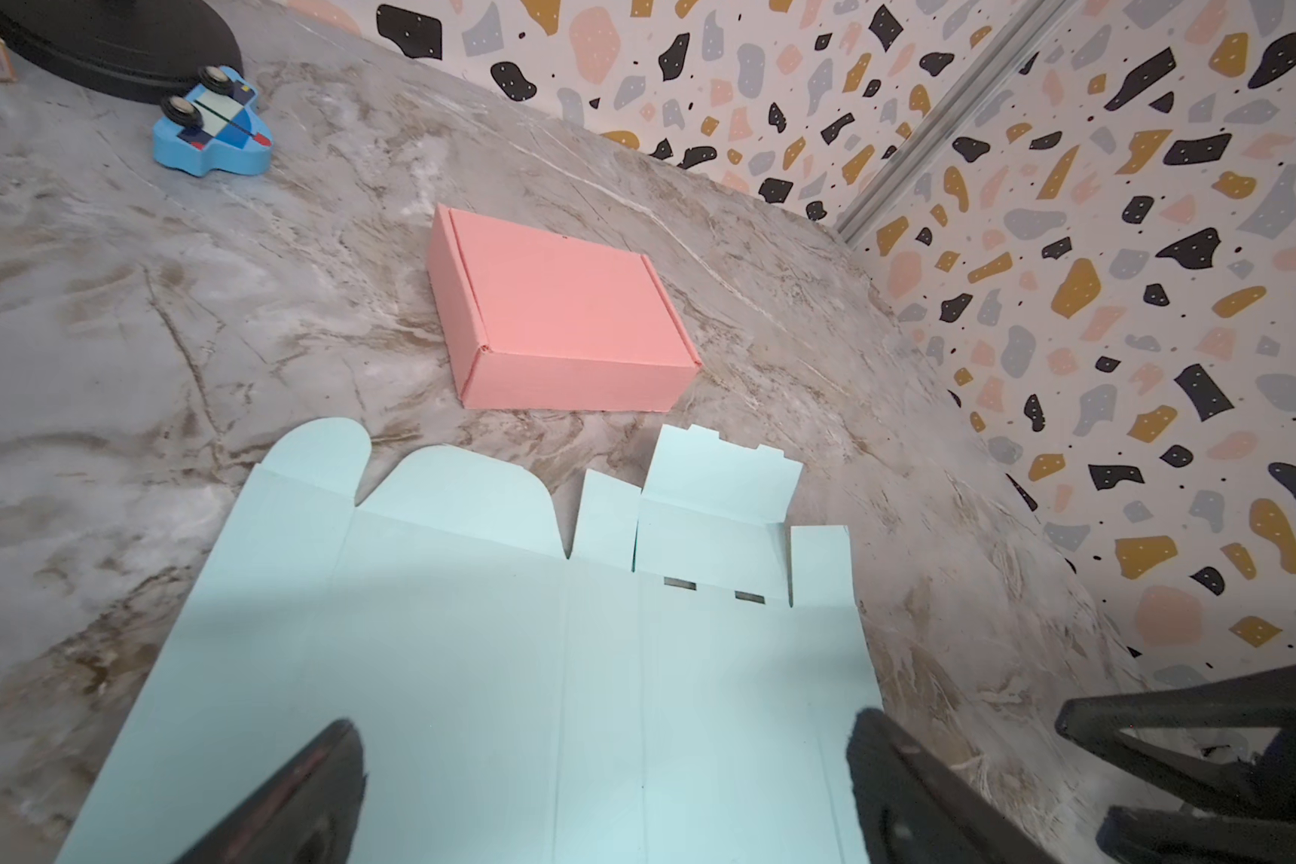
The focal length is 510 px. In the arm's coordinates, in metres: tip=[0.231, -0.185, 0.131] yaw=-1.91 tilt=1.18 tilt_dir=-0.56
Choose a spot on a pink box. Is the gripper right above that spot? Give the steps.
Pink box: pixel (565, 334)
Spot straight below the gripper: (436, 818)
Offset right in the image ≈ 0.020 m
Offset up in the image ≈ 0.208 m
Image right, in the arm's axes = (cos(yaw), sin(yaw)) = (cos(-1.91), sin(-1.91)) = (-0.333, -0.943)
Image up, in the arm's axes = (-sin(yaw), cos(yaw)) = (0.943, -0.333)
Move = offset right × image right + offset up × image up = 0.020 × (-0.333, -0.943) + 0.208 × (0.943, -0.333) = (0.189, -0.088) m
New position = tip + move = (0.231, -0.185) + (0.189, -0.088) = (0.420, -0.273) m
Length of the move = √(0.189² + (-0.088)²) = 0.208 m
Lined up (within 0.02 m)? 0.208 ≥ 0.02, so no
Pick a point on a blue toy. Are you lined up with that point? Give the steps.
Blue toy: pixel (214, 132)
Spot straight below the gripper: (436, 818)
Offset right in the image ≈ -0.176 m
Offset up in the image ≈ 0.278 m
Image right, in the arm's axes = (cos(yaw), sin(yaw)) = (cos(-1.91), sin(-1.91)) = (-0.333, -0.943)
Image up, in the arm's axes = (-sin(yaw), cos(yaw)) = (0.943, -0.333)
Move = offset right × image right + offset up × image up = -0.176 × (-0.333, -0.943) + 0.278 × (0.943, -0.333) = (0.321, 0.073) m
New position = tip + move = (0.231, -0.185) + (0.321, 0.073) = (0.552, -0.112) m
Length of the move = √(0.321² + 0.073²) = 0.329 m
Lined up (within 0.02 m)? 0.329 ≥ 0.02, so no
